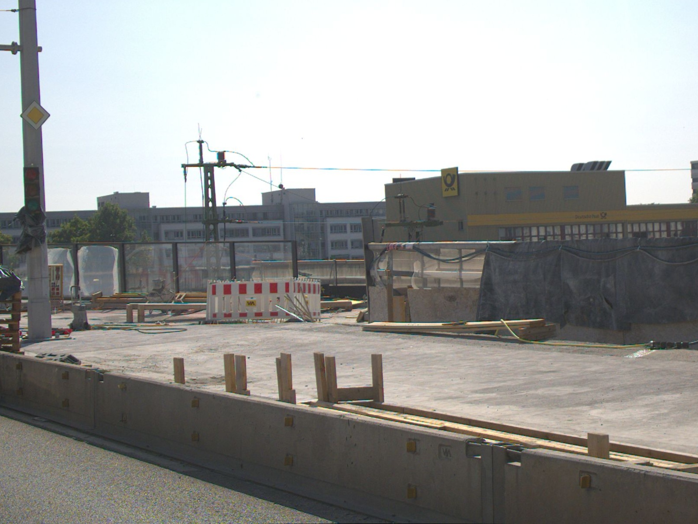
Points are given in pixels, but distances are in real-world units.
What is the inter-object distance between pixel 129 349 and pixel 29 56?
21.4ft

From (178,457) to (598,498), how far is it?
499 centimetres

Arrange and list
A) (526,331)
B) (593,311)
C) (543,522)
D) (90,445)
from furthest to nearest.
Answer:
(526,331) > (593,311) > (90,445) > (543,522)

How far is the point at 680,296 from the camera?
20.3m

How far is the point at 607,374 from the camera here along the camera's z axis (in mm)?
16630

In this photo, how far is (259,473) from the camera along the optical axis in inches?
390

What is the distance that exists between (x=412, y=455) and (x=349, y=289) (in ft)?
121

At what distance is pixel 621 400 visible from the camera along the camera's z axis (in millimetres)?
14512

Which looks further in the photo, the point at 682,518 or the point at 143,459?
the point at 143,459

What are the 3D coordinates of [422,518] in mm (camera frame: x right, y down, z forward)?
(393, 1359, 7990)

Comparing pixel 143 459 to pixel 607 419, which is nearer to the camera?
pixel 143 459

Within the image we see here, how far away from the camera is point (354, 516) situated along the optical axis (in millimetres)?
8586

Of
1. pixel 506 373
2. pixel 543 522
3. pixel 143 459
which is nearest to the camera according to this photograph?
pixel 543 522

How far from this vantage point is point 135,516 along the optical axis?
29.0 ft

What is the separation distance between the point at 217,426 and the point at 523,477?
3.72 m

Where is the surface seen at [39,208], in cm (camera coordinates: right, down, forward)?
(-567, -96, 2742)

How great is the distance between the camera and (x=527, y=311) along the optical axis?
77.4 feet

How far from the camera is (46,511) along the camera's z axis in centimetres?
910

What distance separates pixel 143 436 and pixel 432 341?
35.4 feet

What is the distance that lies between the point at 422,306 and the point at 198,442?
15755 mm

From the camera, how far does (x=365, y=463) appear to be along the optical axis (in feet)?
28.1

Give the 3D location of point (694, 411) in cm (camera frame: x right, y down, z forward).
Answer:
(312, 134, 1346)
